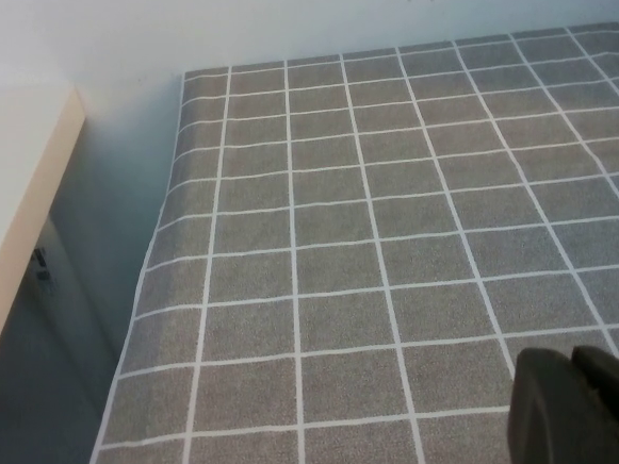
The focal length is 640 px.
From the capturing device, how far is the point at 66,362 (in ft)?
2.621

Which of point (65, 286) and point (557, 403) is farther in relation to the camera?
point (65, 286)

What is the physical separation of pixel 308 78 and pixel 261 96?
50mm

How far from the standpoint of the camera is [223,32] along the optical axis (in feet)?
1.971

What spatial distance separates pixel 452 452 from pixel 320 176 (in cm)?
23.4

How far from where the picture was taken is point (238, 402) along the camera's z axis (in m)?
0.309

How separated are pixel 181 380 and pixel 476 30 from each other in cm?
44.8

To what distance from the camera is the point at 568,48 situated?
575 mm

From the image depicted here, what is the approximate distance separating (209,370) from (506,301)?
6.32 inches

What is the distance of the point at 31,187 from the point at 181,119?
5.25 inches

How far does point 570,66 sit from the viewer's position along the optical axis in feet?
1.805

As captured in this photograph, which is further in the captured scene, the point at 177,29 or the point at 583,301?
the point at 177,29

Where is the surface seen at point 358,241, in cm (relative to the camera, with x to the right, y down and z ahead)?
(3.0, 0.6, 39.7)

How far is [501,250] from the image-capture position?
37.7cm

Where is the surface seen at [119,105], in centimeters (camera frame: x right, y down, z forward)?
(-18.9, -12.6, 64.5)

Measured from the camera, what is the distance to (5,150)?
21.95 inches

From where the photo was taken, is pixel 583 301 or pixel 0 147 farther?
pixel 0 147

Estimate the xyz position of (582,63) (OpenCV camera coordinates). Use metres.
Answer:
(0.232, -0.144, 0.551)

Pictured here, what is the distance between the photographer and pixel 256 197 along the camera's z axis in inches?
17.62

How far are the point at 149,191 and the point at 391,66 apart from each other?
0.299 meters

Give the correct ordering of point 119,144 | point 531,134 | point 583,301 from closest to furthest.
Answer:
point 583,301
point 531,134
point 119,144

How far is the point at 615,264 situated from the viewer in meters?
0.360

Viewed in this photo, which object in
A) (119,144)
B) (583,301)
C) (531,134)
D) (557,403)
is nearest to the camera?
(557,403)
